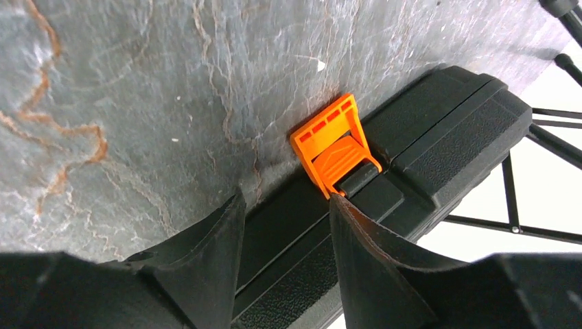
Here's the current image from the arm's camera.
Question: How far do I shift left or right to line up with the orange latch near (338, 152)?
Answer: Looks like 2.8 cm to the right.

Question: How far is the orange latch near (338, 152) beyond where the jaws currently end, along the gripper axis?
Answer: Estimated 2.6 cm.

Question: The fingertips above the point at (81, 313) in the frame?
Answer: Yes.

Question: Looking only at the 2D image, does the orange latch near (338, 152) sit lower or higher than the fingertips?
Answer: In the 2D image, the orange latch near (338, 152) appears higher than the fingertips.

